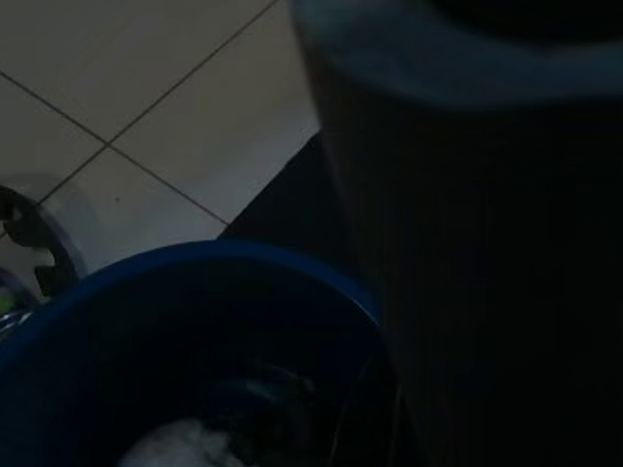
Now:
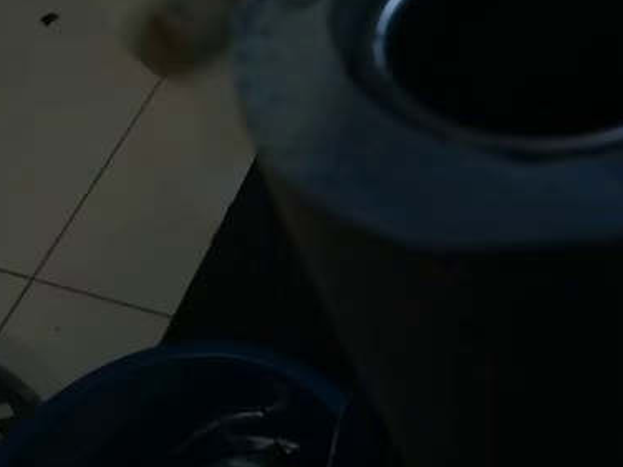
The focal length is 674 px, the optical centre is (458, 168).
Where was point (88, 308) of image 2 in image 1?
[151, 191]
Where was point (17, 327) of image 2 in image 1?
[81, 186]
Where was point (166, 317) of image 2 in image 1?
[223, 223]
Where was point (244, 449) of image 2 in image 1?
[264, 376]
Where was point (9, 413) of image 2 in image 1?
[50, 262]
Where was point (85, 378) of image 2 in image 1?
[176, 248]
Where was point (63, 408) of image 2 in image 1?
[147, 269]
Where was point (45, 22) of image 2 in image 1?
out of view
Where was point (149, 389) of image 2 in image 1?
[223, 281]
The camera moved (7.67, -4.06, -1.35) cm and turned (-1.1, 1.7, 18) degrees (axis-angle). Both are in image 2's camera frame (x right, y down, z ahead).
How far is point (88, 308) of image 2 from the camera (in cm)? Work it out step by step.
Match in image 1: (151, 191)
Lens distortion: small
With the camera's turn undone = (151, 191) rotated by (1.1, -1.7, -18) degrees = (148, 276)
Shift in x = 148 − 88 = 60 px
Pixels from centre = 148 − 458 = -310 px
Depth = (focal length × move right − pixels from centre × move ahead) ÷ shift = (674 × 7.67 − (-310) × (-1.35)) ÷ 60 = (5169.58 − 418.5) ÷ 60 = 4751.08 ÷ 60 = 79.2 cm
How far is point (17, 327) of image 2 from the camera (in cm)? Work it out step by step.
Match in image 1: (81, 186)
Lens distortion: small
With the camera's turn undone = (81, 186) rotated by (1.1, -1.7, -18) degrees = (78, 294)
Shift in x = 78 − 17 = 61 px
Pixels from centre = 78 − 458 = -380 px
Depth = (focal length × move right − pixels from centre × move ahead) ÷ shift = (674 × 7.67 − (-380) × (-1.35)) ÷ 61 = (5169.58 − 513) ÷ 61 = 4656.58 ÷ 61 = 76.3 cm
